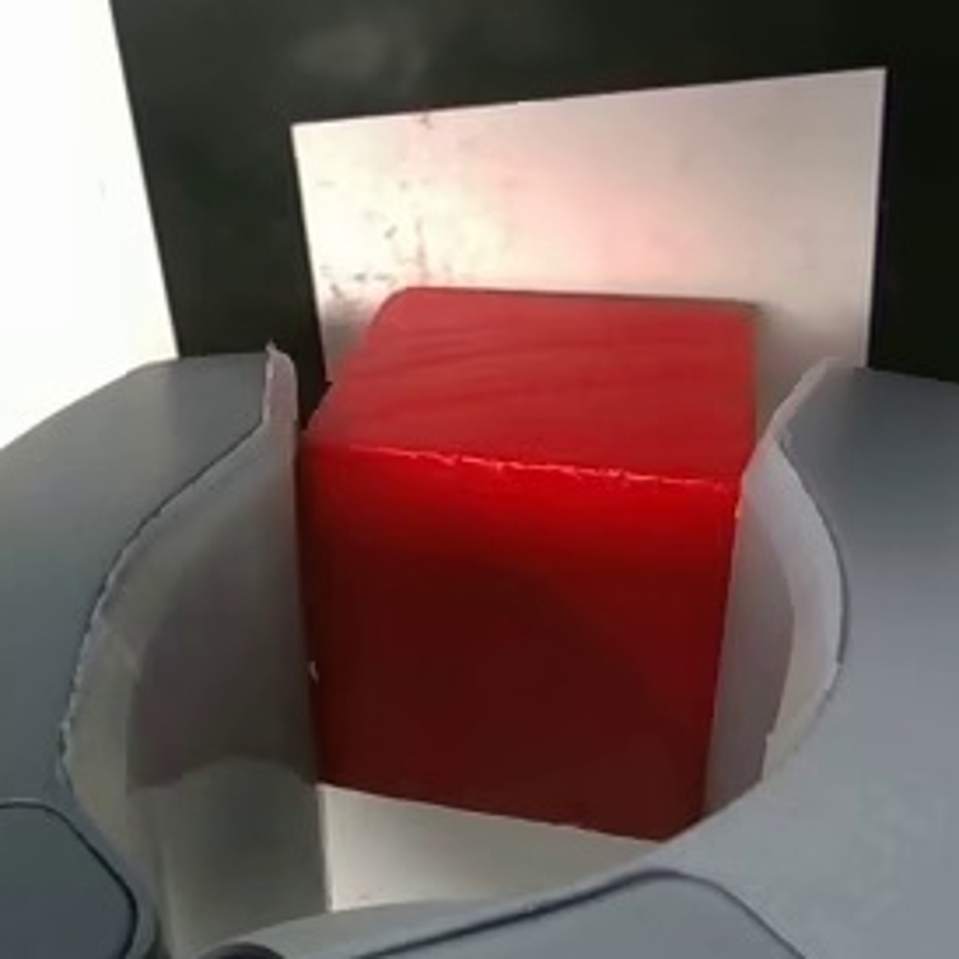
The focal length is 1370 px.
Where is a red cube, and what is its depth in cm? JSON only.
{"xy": [523, 460], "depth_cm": 11.6}
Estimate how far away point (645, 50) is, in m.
0.140
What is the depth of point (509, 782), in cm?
13.0
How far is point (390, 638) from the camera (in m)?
0.128
